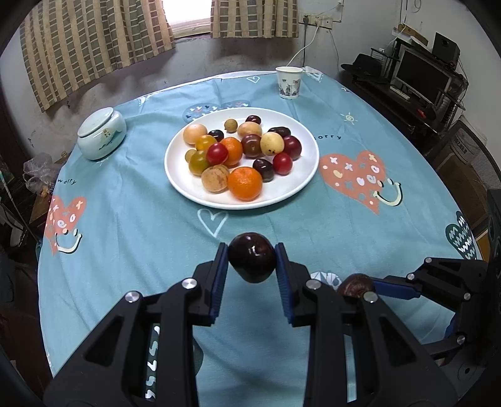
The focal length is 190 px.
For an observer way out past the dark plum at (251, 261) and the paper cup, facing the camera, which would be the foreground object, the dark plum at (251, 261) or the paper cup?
the paper cup
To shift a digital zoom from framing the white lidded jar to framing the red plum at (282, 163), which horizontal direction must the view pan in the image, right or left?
right
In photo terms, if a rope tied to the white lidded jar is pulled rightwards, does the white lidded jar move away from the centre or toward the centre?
toward the centre
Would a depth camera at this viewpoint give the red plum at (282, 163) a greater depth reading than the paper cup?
no
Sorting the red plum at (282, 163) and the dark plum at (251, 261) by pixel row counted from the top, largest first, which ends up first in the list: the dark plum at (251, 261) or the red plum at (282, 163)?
the dark plum
